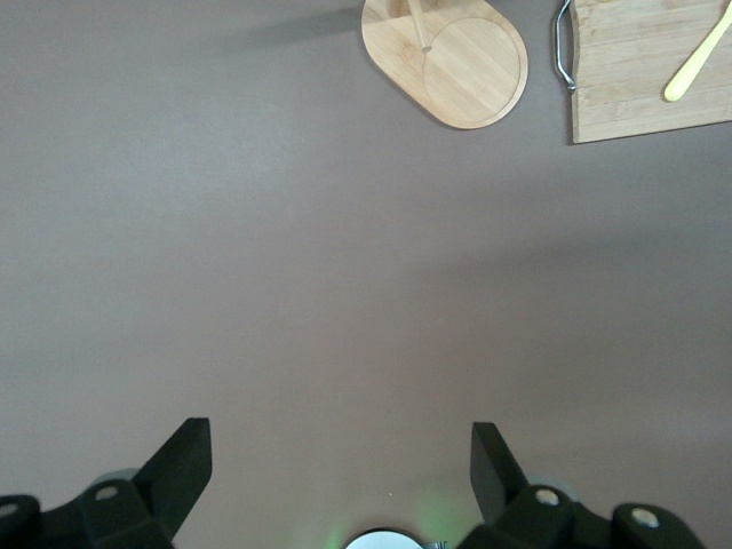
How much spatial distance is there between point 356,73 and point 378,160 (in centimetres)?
10.8

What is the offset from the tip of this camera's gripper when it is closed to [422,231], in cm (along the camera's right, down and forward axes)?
(8.1, -12.6, 43.1)

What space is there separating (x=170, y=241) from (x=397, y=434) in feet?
1.404

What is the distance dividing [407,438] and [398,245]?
11.70 inches

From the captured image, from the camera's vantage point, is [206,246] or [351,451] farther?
[351,451]

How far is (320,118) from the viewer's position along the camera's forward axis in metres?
0.560

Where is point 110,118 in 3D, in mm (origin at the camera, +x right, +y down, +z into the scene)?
(-330, -205, 559)

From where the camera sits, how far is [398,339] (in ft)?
2.075

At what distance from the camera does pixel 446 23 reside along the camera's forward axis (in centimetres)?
52.4

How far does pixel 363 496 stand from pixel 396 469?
0.238ft

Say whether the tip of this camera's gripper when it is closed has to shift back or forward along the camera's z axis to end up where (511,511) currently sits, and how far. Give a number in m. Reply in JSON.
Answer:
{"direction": "back", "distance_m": 0.061}

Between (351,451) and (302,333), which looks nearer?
(302,333)

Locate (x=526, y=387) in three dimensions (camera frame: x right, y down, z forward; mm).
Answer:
(231, 159, 651)

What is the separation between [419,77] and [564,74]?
0.586 feet

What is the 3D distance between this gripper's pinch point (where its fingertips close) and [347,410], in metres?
0.514

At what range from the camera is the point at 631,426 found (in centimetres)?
66.6

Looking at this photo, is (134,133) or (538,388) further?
(538,388)

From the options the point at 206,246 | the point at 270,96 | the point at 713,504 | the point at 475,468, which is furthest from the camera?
the point at 713,504

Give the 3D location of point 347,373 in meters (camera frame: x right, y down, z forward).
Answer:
(-0.033, 0.137, 0.645)

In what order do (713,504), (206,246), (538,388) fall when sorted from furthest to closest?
1. (713,504)
2. (538,388)
3. (206,246)

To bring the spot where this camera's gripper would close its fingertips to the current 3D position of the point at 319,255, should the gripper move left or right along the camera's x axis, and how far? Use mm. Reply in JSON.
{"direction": "left", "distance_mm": 57}

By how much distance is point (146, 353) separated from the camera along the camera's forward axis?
63.8cm

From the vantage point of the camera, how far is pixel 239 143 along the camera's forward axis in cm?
56.7

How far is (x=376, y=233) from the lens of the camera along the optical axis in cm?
59.6

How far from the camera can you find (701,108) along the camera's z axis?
541 millimetres

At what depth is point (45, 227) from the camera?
0.593 meters

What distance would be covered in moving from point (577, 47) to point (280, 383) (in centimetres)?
58.6
